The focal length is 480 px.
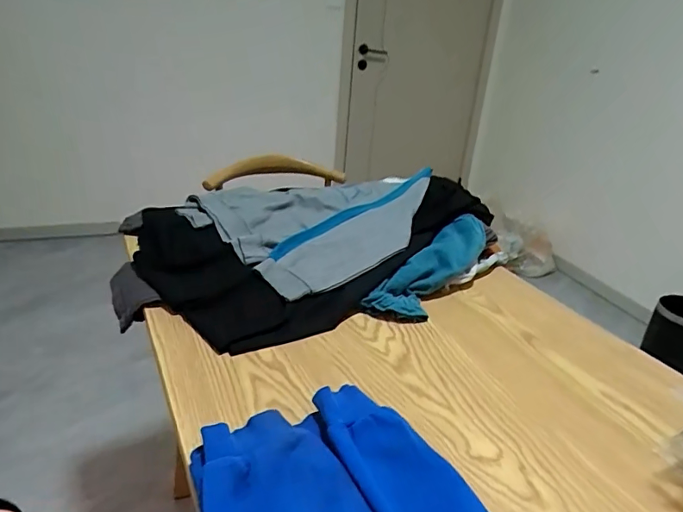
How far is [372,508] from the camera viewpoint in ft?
1.296

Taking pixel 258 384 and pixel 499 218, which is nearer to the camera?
pixel 258 384

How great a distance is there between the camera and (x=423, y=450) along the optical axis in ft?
1.452

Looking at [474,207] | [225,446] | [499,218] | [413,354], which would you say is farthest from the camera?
[499,218]

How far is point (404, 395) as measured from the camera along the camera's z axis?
55.2cm

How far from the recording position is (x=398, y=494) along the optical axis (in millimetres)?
406

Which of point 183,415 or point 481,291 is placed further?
point 481,291

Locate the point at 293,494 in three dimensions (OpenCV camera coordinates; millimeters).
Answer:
(-40, 198, 403)

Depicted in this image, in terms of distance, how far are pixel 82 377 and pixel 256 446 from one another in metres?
1.604

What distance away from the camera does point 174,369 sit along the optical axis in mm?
568

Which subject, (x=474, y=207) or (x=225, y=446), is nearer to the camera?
(x=225, y=446)

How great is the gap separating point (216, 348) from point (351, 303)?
0.198 m

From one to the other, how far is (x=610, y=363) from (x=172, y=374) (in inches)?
22.09

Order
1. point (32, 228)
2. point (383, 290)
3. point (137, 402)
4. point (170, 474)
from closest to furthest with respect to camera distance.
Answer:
point (383, 290) → point (170, 474) → point (137, 402) → point (32, 228)

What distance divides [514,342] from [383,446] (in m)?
0.295

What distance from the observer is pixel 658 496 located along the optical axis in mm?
446

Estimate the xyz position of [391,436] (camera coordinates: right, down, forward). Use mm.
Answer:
(46, 169, 453)

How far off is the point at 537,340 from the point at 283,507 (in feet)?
1.439

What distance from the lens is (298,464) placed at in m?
0.421

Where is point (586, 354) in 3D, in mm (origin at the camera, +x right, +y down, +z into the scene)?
(334, 135, 660)

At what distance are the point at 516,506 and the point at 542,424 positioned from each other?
0.120 m

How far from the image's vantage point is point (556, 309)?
29.89 inches

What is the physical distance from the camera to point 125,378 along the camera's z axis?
1732 mm
